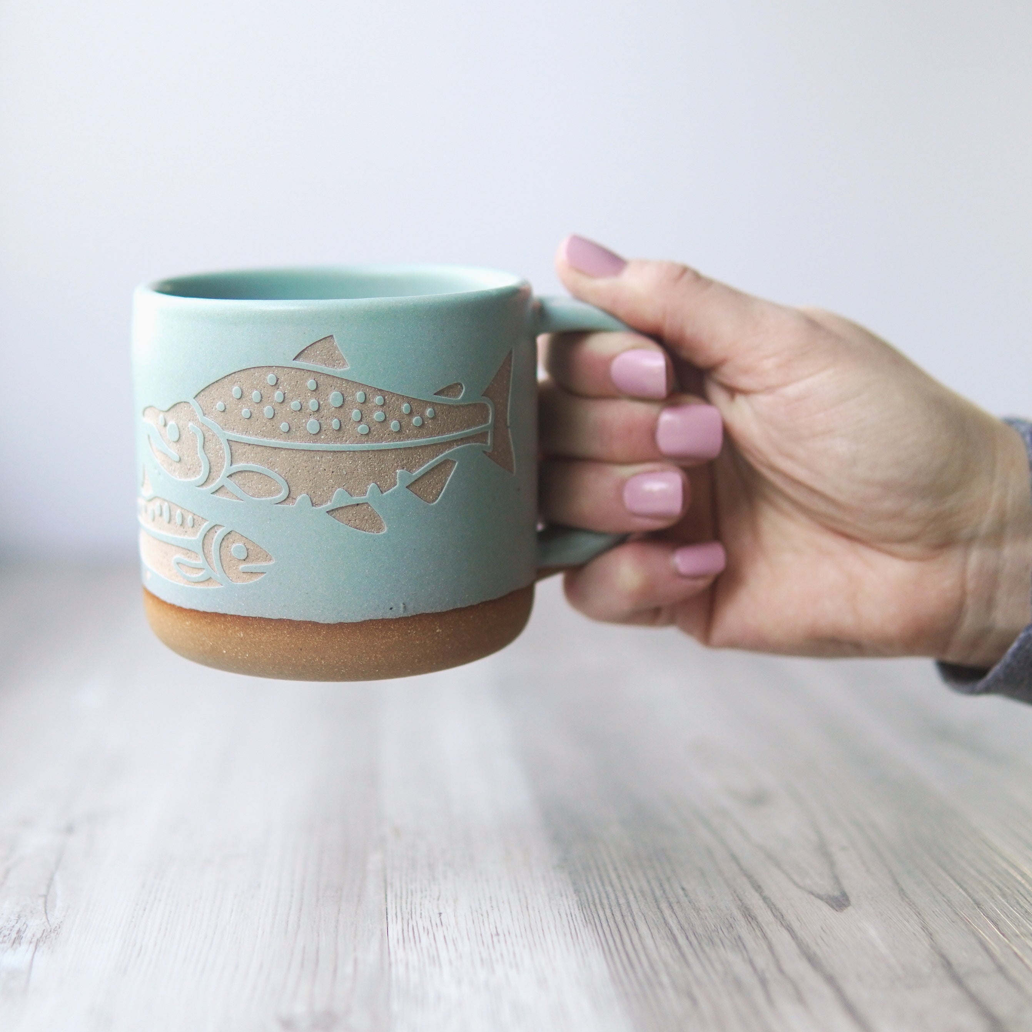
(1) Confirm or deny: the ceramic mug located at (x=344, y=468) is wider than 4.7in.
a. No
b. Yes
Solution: a. No
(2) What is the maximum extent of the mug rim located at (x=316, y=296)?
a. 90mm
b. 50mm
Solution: a. 90mm
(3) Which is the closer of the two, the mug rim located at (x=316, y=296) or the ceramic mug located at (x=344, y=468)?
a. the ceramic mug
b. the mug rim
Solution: a. the ceramic mug
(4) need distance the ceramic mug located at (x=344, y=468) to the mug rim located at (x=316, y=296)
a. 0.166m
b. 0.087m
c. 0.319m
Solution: b. 0.087m
